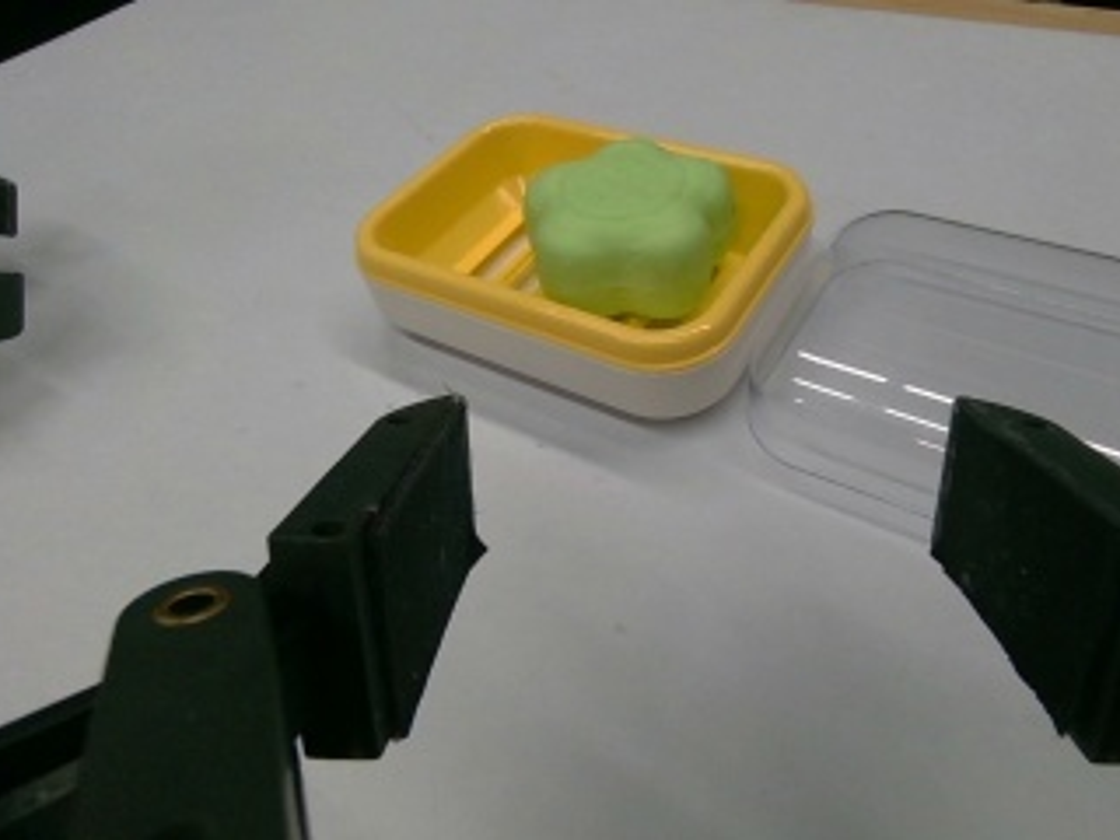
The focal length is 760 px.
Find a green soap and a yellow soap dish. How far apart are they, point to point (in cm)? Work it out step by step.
Green soap: pixel (628, 225), depth ~ 21.2 cm
Yellow soap dish: pixel (600, 330), depth ~ 19.9 cm
Gap across the image ~ 3.2 cm
Depth gap = 21.2 - 19.9 = 1.3 cm
Straight-line distance = sqrt(gap across the image**2 + depth gap**2) = sqrt(3.2**2 + 1.3**2) = 3.5 cm
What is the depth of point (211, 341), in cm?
27.0
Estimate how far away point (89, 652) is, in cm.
19.4
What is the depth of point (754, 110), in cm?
33.3
